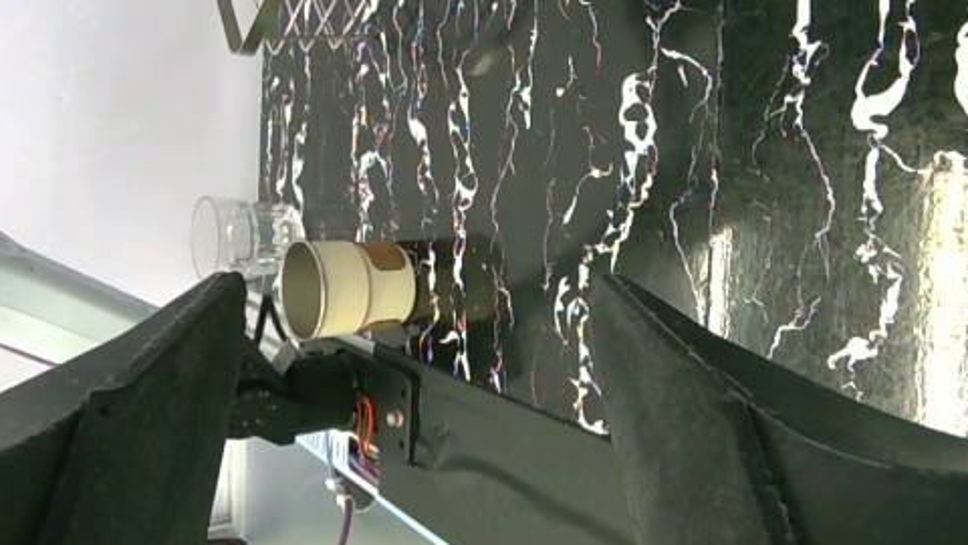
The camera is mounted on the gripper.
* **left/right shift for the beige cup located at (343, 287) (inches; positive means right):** -2.2
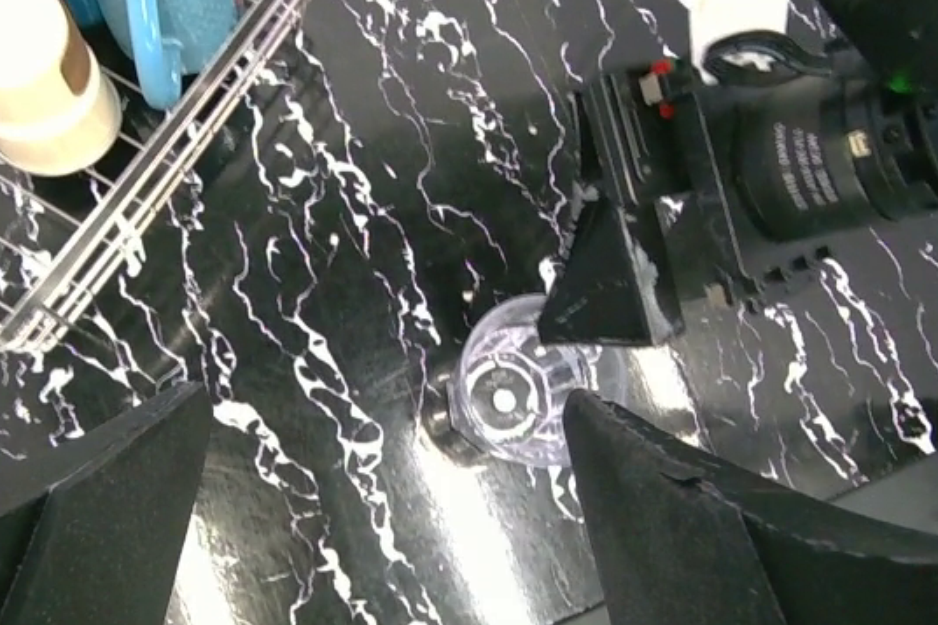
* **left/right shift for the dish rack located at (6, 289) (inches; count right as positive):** -9.0
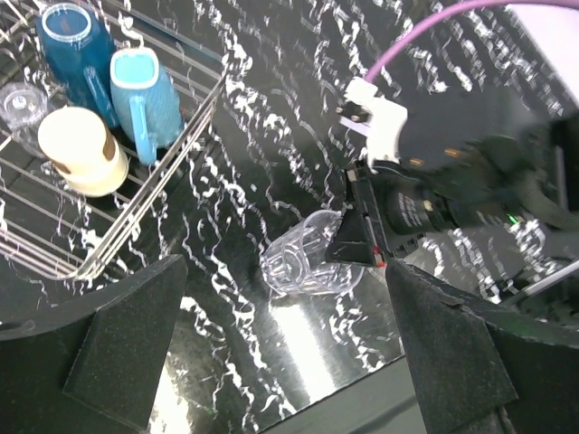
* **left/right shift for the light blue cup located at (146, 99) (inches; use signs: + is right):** -6.3
